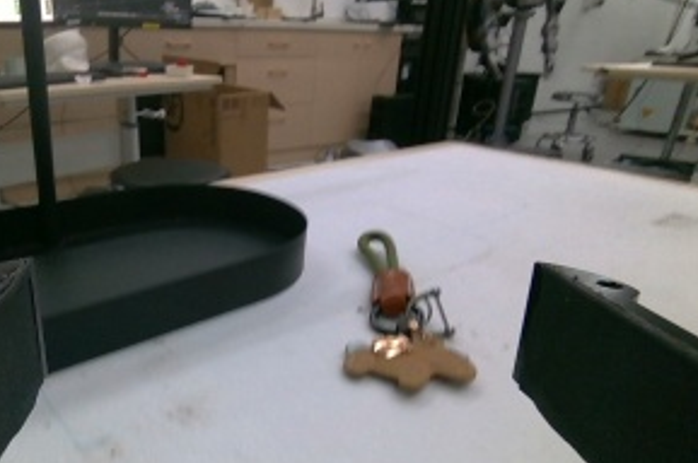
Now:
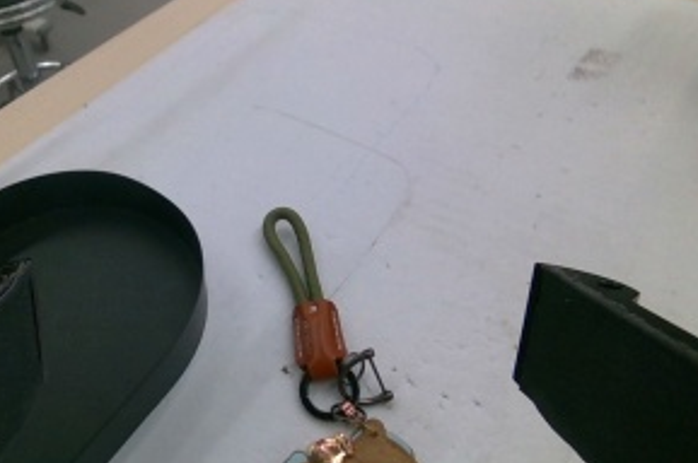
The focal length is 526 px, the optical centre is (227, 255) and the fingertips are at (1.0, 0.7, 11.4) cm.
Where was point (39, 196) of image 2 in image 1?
[176, 202]
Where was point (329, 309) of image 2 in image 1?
[405, 275]
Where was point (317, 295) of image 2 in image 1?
[395, 267]
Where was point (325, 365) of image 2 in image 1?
[396, 301]
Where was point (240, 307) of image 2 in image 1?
[330, 277]
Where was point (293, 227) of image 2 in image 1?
[383, 243]
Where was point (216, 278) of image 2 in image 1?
[314, 263]
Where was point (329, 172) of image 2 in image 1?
[421, 233]
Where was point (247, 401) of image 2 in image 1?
[323, 317]
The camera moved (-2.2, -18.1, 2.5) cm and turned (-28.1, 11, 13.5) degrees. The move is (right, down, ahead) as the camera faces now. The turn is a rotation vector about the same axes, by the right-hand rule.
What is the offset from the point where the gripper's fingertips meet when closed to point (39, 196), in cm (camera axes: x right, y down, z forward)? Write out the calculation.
In image 1: (176, 202)
Lens distortion: small
Corrected for the turn = (176, 202) rotated by (28.1, -11, -13.5) degrees = (-1, -73)
Disparity in y = -73 − 196 = -269 px
Pixels from centre = -73 − 255 = -328 px
Depth = (focal length × move down − pixels from centre × move ahead) / disparity = (526 × (-18.1) − (-328) × 2.5) / (-269) = (-9520.6 − (-820)) / (-269) = -8700.6 / (-269) = 32.3 cm
Right of the camera = (x − centre x) × depth / focal length = (39 − 227) × 32.3 / 526 = -11.5 cm
Down from the camera = (y − centre y) × depth / focal length = (196 − 255) × 32.3 / 526 = -3.6 cm
Offset = (right, down, depth) − fingertips = (-11.5, -3.6, 32.3) − (1.0, 0.7, 11.4) = (-12.5, -4.3, 20.9) cm
Would the fingertips close on that exact spot? no
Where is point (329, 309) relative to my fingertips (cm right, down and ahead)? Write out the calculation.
In image 1: (405, 275)
Lens distortion: small
Corrected for the turn = (405, 275) rotated by (28.1, -11, -13.5) degrees = (279, -29)
Disparity in y = -29 − 309 = -338 px
Pixels from centre = -29 − 255 = -284 px
Depth = (focal length × move down − pixels from centre × move ahead) / disparity = (526 × (-18.1) − (-284) × 2.5) / (-338) = (-9520.6 − (-710)) / (-338) = -8810.6 / (-338) = 26.1 cm
Right of the camera = (x − centre x) × depth / focal length = (329 − 227) × 26.1 / 526 = 5.1 cm
Down from the camera = (y − centre y) × depth / focal length = (309 − 255) × 26.1 / 526 = 2.7 cm
Offset = (right, down, depth) − fingertips = (5.1, 2.7, 26.1) − (1.0, 0.7, 11.4) = (4.1, 2.0, 14.7) cm
Would the fingertips close on that exact spot? no
